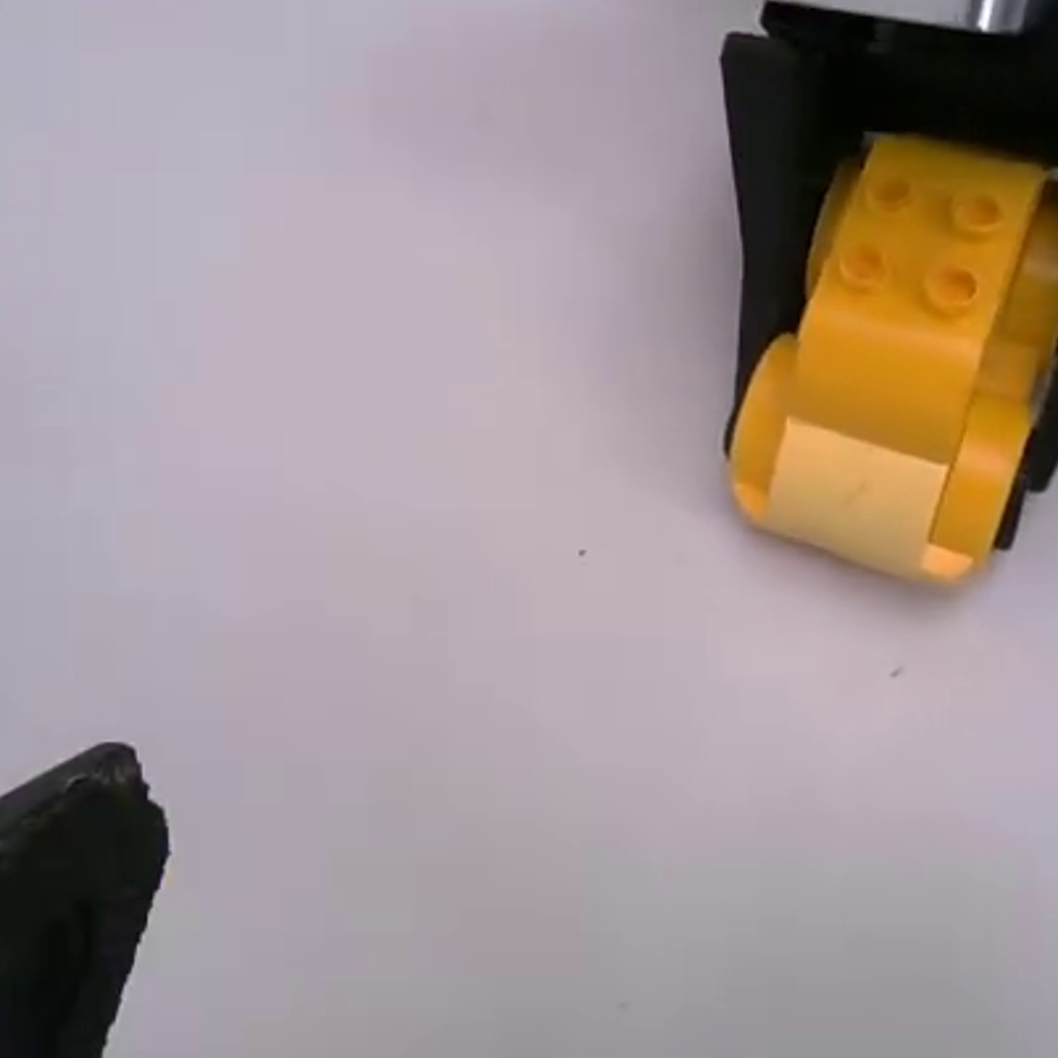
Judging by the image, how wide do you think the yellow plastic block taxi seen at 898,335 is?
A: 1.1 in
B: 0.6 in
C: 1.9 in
C: 1.9 in
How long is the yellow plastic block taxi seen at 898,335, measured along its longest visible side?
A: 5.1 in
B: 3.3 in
B: 3.3 in
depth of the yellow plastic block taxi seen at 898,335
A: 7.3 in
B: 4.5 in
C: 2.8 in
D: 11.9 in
A: 7.3 in
